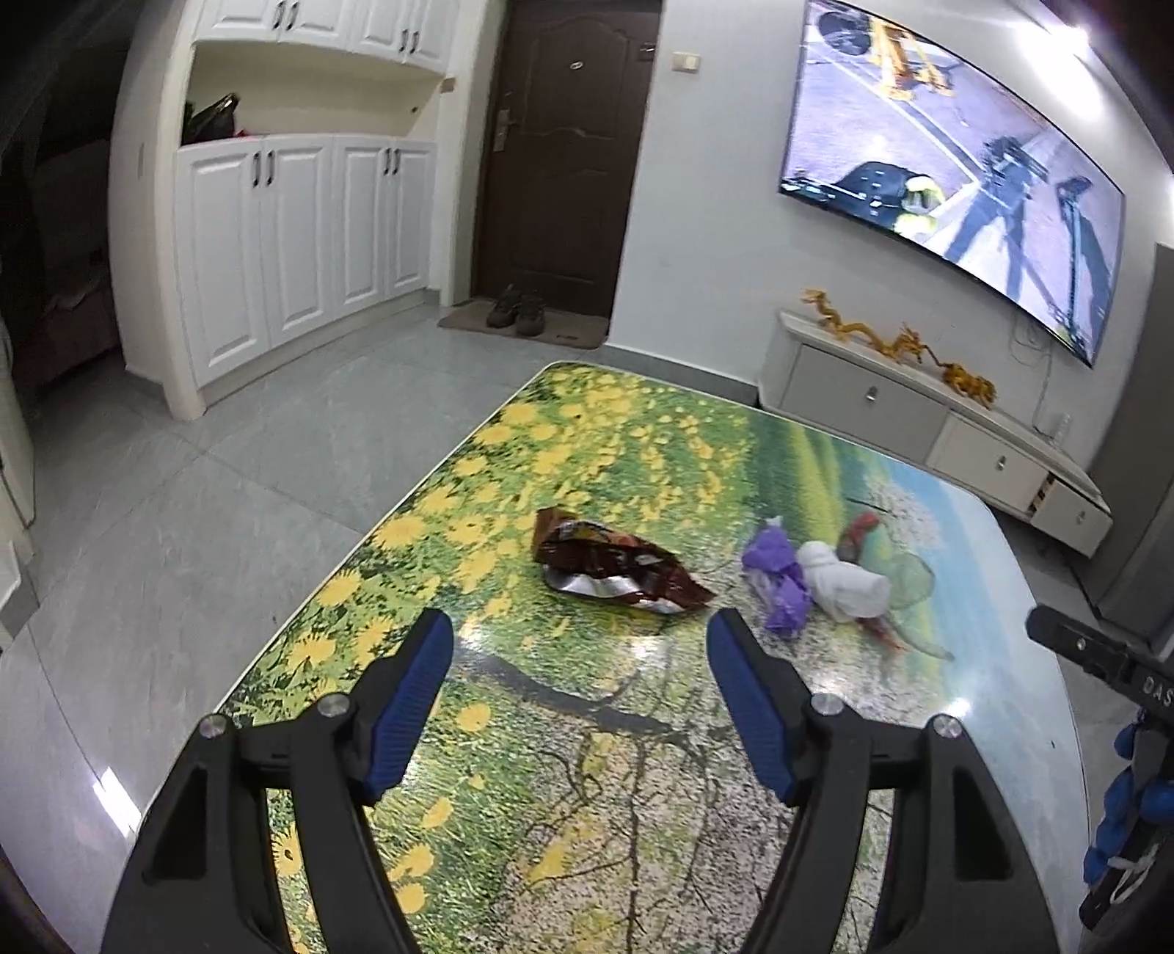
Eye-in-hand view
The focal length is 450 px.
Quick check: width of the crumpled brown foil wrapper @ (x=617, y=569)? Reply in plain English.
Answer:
From the image, the width of the crumpled brown foil wrapper @ (x=617, y=569) is estimated at 0.038 m.
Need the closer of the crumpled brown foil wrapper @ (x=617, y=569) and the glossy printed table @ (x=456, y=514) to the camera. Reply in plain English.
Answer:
In the depth comparison of the crumpled brown foil wrapper @ (x=617, y=569) and the glossy printed table @ (x=456, y=514), the closer one is the crumpled brown foil wrapper.
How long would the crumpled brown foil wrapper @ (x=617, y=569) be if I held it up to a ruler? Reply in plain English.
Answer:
The physical length of the crumpled brown foil wrapper @ (x=617, y=569) comes to roughly 0.102 m.
